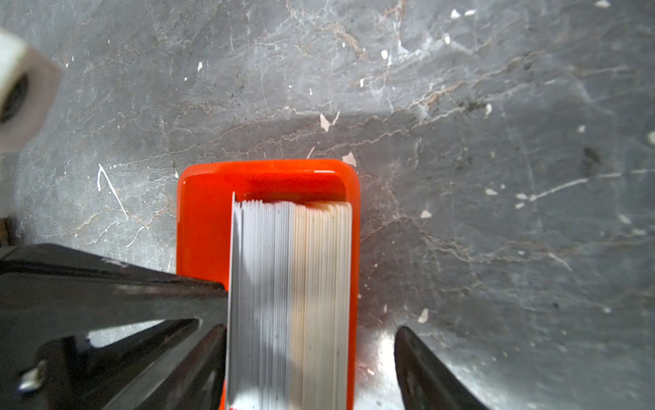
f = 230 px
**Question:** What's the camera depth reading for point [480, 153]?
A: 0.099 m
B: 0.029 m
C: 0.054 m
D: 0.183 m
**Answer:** A

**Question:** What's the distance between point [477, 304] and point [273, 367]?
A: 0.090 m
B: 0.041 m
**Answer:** A

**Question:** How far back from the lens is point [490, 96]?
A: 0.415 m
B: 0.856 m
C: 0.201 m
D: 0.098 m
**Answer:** D

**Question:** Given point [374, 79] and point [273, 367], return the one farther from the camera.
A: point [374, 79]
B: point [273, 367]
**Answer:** A

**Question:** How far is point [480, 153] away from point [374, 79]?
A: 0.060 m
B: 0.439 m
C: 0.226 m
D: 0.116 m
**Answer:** A

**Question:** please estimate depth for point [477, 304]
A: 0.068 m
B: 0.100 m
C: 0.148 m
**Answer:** B

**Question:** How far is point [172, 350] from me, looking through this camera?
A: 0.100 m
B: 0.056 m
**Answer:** A

